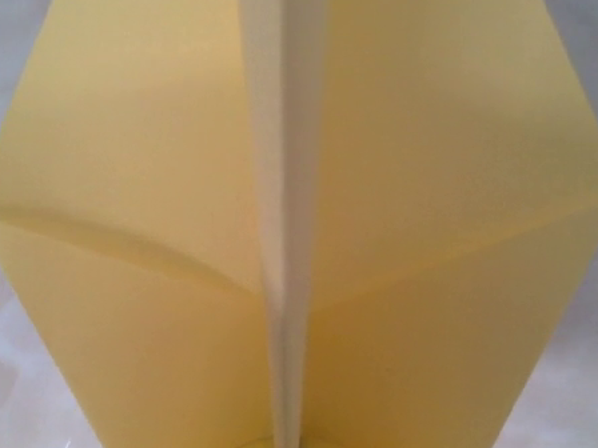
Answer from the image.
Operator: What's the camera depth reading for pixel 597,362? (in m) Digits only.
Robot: 0.138
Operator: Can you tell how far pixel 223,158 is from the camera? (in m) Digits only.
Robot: 0.082
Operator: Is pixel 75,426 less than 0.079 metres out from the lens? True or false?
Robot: False
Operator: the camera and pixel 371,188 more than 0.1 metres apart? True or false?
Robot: False
